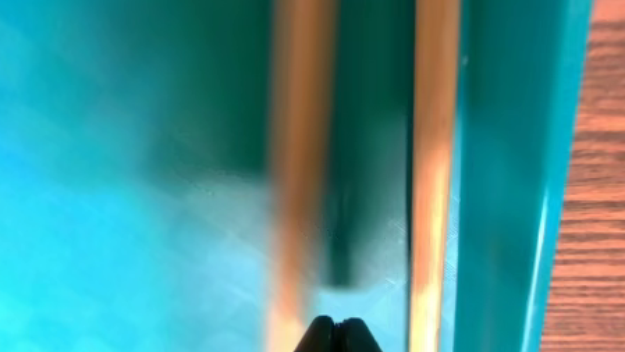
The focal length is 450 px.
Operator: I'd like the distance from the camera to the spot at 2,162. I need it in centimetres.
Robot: 9.8cm
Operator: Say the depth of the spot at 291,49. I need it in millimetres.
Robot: 84mm
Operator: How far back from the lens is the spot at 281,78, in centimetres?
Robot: 8.7cm
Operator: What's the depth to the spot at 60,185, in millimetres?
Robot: 100mm
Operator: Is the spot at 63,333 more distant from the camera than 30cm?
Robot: nope
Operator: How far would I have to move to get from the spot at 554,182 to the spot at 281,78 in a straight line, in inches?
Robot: 2.3in
